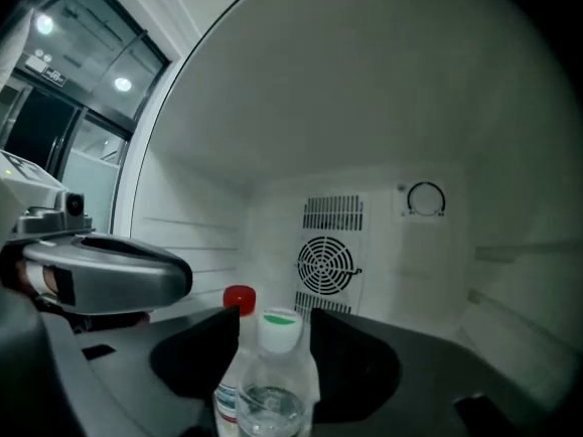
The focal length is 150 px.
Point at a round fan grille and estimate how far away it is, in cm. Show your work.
Position in the image: (327, 265)
Opposite edges: (309, 239), (340, 291)
Size in pixels = √((340 − 309)² + (291 − 239)²) = 61 px
Physical size ≈ 8.4 cm
Distance = focal length × physical size ÷ size in pixels = 150 × 8.4 ÷ 61 = 20.7 cm
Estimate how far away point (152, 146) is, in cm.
16.4
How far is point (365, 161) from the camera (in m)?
0.152
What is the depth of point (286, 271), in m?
0.247
